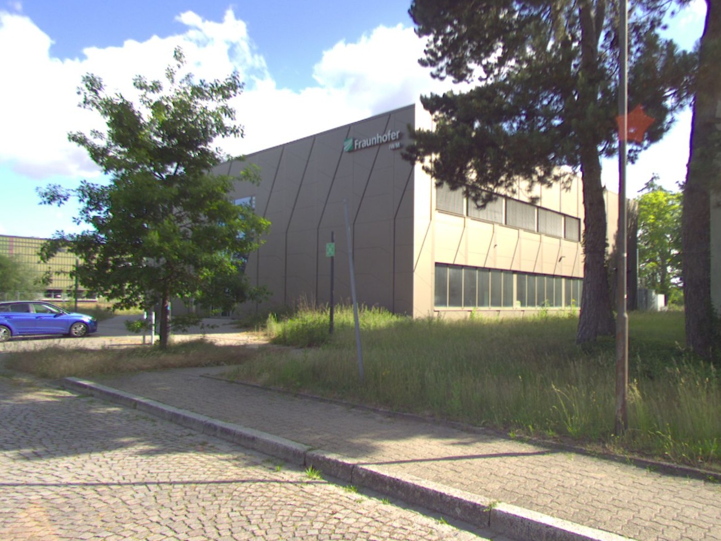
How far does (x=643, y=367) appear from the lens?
29.7ft

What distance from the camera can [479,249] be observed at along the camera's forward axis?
27906 millimetres

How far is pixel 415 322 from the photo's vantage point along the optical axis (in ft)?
71.1

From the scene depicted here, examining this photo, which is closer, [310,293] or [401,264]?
[401,264]

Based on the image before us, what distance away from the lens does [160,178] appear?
1428cm

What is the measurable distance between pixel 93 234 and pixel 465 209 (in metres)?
18.6

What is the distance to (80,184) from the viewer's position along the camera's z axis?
12.4m

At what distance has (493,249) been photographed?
28392mm

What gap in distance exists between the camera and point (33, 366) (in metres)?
12.4

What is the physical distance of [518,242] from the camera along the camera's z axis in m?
30.8

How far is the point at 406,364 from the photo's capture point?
8603mm

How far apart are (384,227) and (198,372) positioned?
15.6 meters

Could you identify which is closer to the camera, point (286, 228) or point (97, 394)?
point (97, 394)

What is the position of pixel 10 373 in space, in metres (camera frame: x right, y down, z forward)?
(-7.74, 2.24, 12.69)

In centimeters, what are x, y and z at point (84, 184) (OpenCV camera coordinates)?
(-602, -182, 1251)

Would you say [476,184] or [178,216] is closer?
[476,184]

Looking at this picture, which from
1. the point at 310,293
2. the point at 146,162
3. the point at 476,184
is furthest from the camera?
the point at 310,293

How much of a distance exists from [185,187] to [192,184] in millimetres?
201

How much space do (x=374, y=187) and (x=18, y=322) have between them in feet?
50.5

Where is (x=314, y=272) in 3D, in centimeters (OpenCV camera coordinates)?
(-239, 10, 2894)

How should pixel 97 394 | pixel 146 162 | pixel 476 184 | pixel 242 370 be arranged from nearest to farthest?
pixel 97 394
pixel 242 370
pixel 476 184
pixel 146 162

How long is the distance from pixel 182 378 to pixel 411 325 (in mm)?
11609

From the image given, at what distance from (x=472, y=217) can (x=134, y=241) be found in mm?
18686
